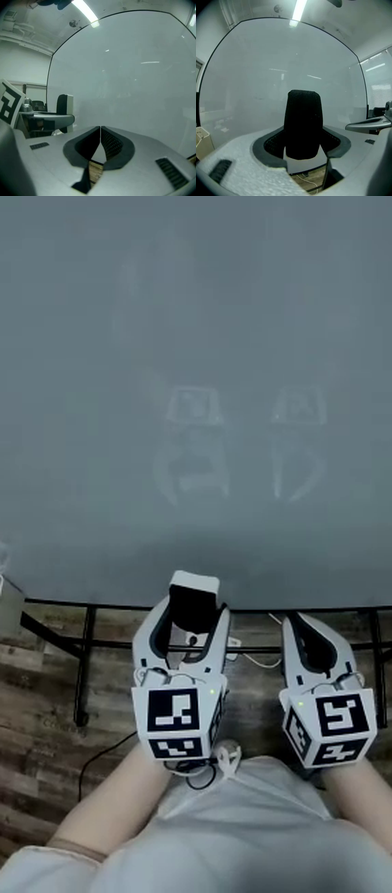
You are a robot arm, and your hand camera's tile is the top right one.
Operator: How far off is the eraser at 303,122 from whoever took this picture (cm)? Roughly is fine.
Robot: Approximately 8 cm.
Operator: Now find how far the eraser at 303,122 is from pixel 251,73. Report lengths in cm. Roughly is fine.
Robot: Just about 18 cm.
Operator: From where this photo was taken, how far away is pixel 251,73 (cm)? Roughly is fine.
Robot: It's roughly 14 cm from the lens.
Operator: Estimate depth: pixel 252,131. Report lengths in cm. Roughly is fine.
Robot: Roughly 13 cm from the viewpoint.
